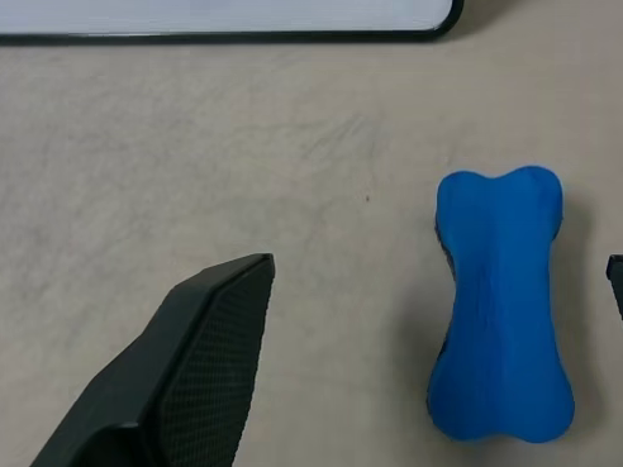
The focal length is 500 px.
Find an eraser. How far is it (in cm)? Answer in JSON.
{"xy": [499, 301], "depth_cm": 12.5}
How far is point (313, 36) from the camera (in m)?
0.186
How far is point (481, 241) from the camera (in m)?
0.133
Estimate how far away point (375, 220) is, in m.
0.153
